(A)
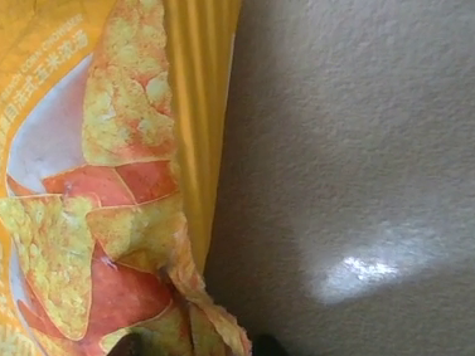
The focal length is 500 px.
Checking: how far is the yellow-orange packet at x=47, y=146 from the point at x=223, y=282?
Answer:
around 4 cm
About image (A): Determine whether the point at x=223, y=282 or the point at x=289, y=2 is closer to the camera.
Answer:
the point at x=289, y=2
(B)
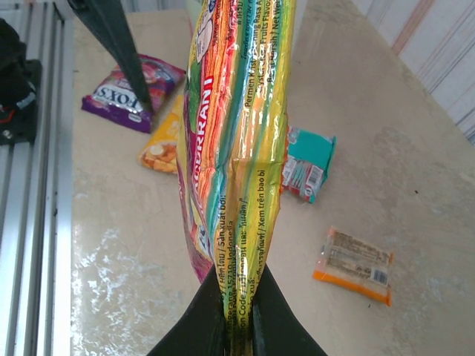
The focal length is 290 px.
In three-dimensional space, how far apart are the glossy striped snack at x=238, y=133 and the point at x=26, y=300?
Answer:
around 42 cm
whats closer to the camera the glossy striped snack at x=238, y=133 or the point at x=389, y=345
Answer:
the glossy striped snack at x=238, y=133
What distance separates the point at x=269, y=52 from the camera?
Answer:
around 7 cm
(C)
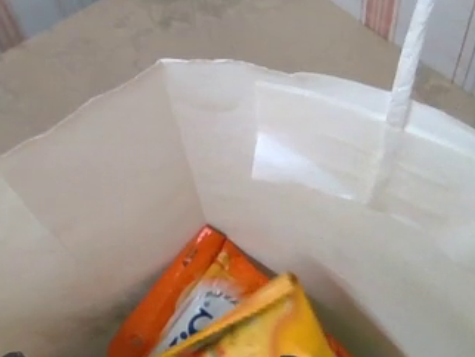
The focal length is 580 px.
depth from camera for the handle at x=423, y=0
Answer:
around 46 cm
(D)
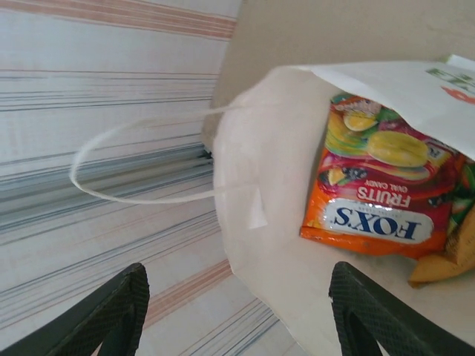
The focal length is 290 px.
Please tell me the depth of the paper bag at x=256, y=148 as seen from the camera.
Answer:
around 25 cm
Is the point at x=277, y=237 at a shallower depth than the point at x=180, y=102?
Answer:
yes
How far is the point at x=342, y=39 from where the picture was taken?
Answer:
around 38 cm
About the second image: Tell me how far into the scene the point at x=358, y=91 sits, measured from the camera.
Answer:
around 60 cm
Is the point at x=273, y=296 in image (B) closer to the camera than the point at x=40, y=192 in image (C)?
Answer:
yes
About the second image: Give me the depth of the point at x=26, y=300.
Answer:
around 36 cm
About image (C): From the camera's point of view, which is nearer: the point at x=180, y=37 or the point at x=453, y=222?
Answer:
the point at x=453, y=222
